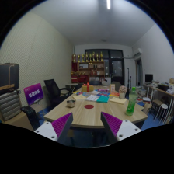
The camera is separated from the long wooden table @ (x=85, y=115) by 492 mm.
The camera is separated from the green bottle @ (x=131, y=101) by 397 mm.
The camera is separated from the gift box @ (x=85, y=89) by 1184 mm.
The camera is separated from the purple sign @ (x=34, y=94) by 1280 mm.
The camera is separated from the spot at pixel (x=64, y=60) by 2745 mm.
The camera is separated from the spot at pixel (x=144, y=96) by 1794 mm.
